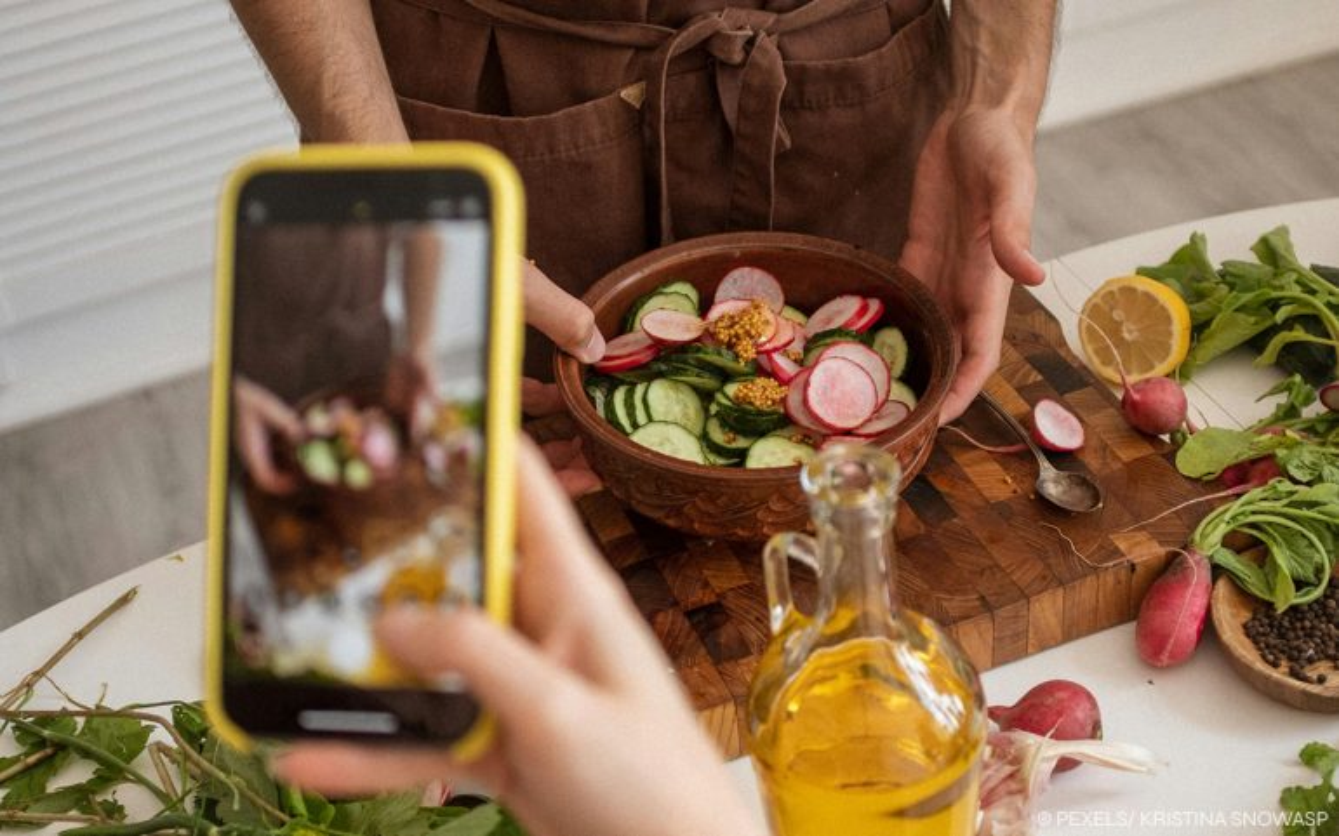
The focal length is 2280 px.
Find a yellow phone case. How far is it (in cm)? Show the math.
Pixel: (498, 383)
Edges: (253, 743), (430, 143)
Size in pixels = √((430 − 253)² + (743 − 143)²) = 626 px
Physical size ≈ 15.3 cm
Depth = focal length × physical size ÷ size in pixels = 2280 × 15.3 ÷ 626 = 55.7 cm
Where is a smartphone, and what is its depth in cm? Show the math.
Pixel: (359, 430)
Edges: (327, 732), (390, 148)
Size in pixels = √((390 − 327)² + (732 − 148)²) = 587 px
Physical size ≈ 14.6 cm
Depth = focal length × physical size ÷ size in pixels = 2280 × 14.6 ÷ 587 = 56.7 cm
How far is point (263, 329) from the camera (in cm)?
57.1
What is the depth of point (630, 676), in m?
0.55
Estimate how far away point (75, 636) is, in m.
0.82
